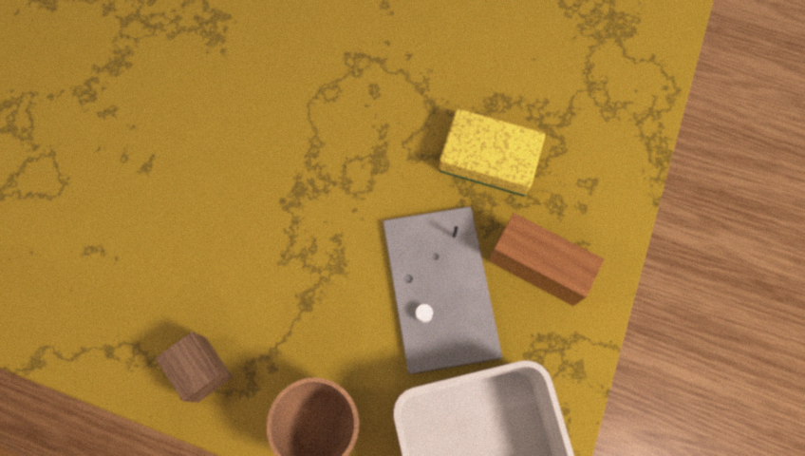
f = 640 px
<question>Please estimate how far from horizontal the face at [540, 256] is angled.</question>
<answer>0 deg.</answer>
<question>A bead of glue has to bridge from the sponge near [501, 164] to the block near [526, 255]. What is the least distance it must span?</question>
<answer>41 millimetres.</answer>
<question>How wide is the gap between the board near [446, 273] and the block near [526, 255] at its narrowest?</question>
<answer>7 millimetres.</answer>
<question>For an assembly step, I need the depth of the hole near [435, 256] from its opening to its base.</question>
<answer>4 millimetres.</answer>
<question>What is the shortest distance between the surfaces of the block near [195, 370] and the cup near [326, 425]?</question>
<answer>67 millimetres.</answer>
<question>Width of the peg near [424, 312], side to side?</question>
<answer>18 millimetres.</answer>
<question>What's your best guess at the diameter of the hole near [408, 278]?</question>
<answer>10 millimetres.</answer>
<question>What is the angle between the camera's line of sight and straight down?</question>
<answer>17 deg.</answer>
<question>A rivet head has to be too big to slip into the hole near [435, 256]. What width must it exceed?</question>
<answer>8 millimetres.</answer>
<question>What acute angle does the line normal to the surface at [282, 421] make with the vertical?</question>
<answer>81 deg.</answer>
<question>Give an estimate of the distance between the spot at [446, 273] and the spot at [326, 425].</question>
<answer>206 millimetres.</answer>
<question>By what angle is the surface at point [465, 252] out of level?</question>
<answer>0 deg.</answer>
